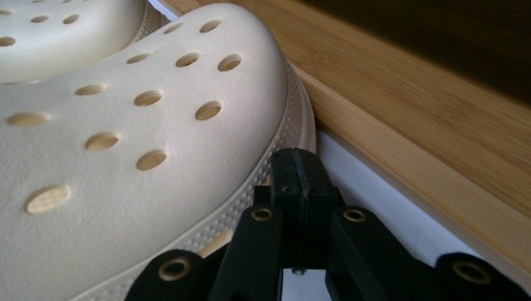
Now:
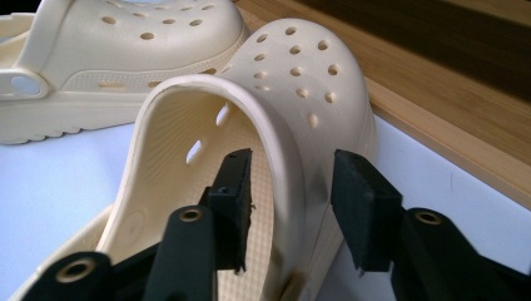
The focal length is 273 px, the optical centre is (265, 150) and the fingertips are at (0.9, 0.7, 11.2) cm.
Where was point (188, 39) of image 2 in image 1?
[57, 43]
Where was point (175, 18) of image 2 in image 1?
[50, 14]
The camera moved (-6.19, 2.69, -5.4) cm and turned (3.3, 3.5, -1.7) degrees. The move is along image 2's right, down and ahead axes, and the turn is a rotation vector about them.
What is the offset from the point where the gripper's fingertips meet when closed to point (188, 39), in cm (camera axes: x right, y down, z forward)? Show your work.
Match in image 1: (57, 43)
Lens distortion: small
With the camera's turn undone = (57, 43) rotated by (-3.3, -3.5, 1.7) degrees = (38, 49)
Disparity in x = 38 - 188 = -150 px
Pixels from centre = 38 - 265 = -227 px
Depth = (focal length * move right - pixels from centre * move ahead) / disparity = (273 * (-6.19) - (-227) * (-5.4)) / (-150) = (-1689.87 - 1225.8) / (-150) = -2915.67 / (-150) = 19.4 cm
Right of the camera = (x - centre x) * depth / focal length = (188 - 265) * 19.4 / 273 = -5.5 cm
Down from the camera = (y - centre y) * depth / focal length = (39 - 150) * 19.4 / 273 = -7.9 cm
Offset = (right, down, depth) - fingertips = (-5.5, -7.9, 19.4) - (0.9, 0.7, 11.2) = (-6.4, -8.6, 8.2) cm
Between the fingers? no
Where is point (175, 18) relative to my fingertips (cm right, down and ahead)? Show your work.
Match in image 1: (50, 14)
Lens distortion: small
With the camera's turn undone = (50, 14) rotated by (-3.3, -3.5, 1.7) degrees = (32, 20)
Disparity in x = 32 - 175 = -143 px
Pixels from centre = 32 - 265 = -233 px
Depth = (focal length * move right - pixels from centre * move ahead) / disparity = (273 * (-6.19) - (-233) * (-5.4)) / (-143) = (-1689.87 - 1258.2) / (-143) = -2948.07 / (-143) = 20.6 cm
Right of the camera = (x - centre x) * depth / focal length = (175 - 265) * 20.6 / 273 = -6.8 cm
Down from the camera = (y - centre y) * depth / focal length = (18 - 150) * 20.6 / 273 = -10.0 cm
Offset = (right, down, depth) - fingertips = (-6.8, -10.0, 20.6) - (0.9, 0.7, 11.2) = (-7.7, -10.7, 9.4) cm
Between the fingers? no
